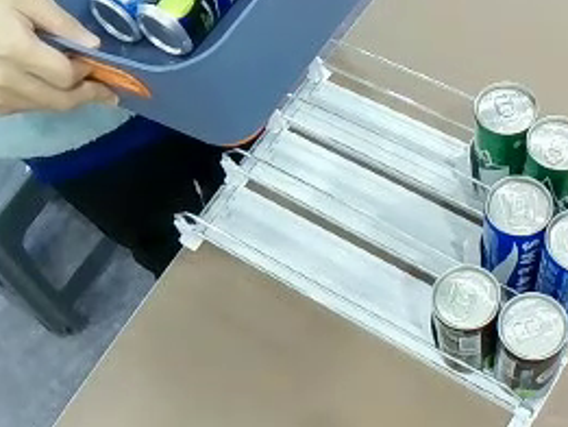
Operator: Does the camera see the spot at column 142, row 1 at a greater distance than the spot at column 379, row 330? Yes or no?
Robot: no
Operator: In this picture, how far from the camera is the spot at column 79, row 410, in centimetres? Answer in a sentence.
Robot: The camera is separated from the spot at column 79, row 410 by 71.5 cm.
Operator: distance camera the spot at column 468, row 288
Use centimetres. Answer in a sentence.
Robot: By my estimate, the spot at column 468, row 288 is 56.1 cm from the camera.
